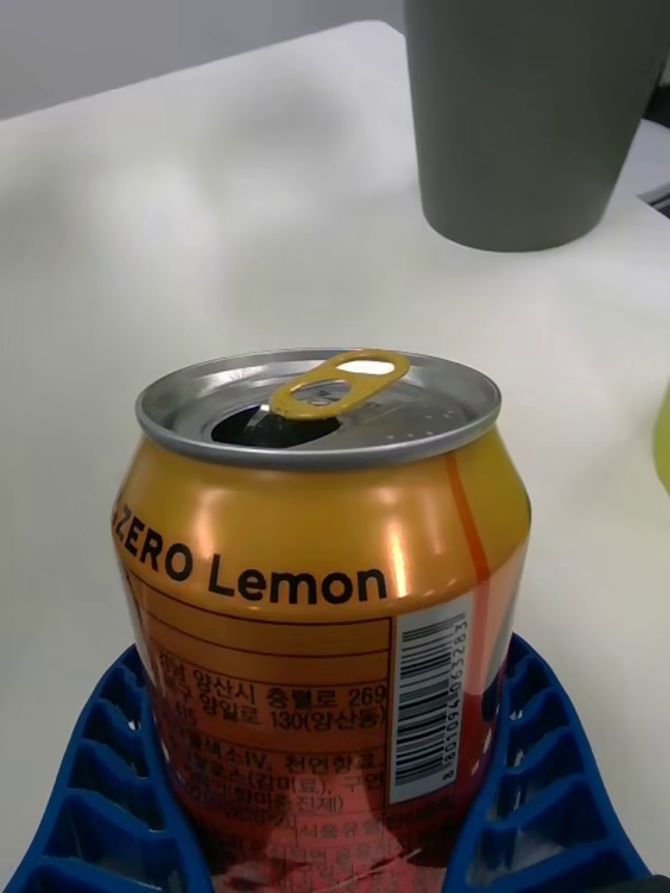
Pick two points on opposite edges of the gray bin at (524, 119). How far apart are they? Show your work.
Actual span: about 16.0 cm
Edge pixels: (415, 126), (638, 126)
Span in pixels = 638 - 415 = 223 px
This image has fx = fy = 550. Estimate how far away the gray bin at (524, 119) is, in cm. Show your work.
Depth = focal length * actual span / span in pixels = 550 * 16.0 / 223 = 39.5 cm
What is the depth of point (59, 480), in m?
0.35
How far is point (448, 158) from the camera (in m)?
0.41
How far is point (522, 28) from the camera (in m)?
0.32
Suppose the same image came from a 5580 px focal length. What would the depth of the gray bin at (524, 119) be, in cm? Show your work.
Depth = focal length * actual span / span in pixels = 5580 * 16.0 / 223 = 400.4 cm
